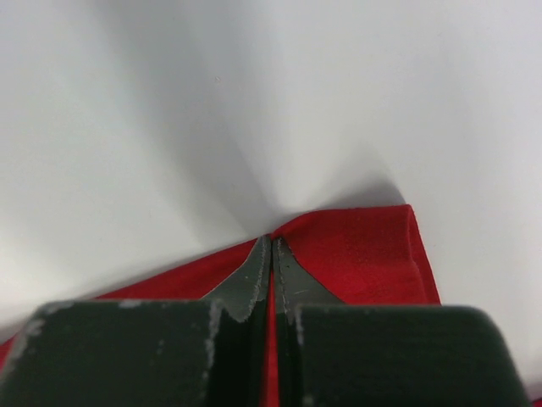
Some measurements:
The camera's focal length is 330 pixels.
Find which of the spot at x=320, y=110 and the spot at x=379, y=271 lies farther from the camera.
Comparing the spot at x=320, y=110 with the spot at x=379, y=271, the object at greater depth is the spot at x=379, y=271.
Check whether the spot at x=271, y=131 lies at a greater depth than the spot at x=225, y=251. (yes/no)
no
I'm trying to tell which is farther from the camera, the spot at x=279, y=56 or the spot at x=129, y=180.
Of the spot at x=279, y=56 and the spot at x=129, y=180, the one farther from the camera is the spot at x=129, y=180.
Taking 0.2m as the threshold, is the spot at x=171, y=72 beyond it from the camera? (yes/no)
no
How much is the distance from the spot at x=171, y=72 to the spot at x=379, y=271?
The real-world distance between the spot at x=171, y=72 and the spot at x=379, y=271 is approximately 0.115m.
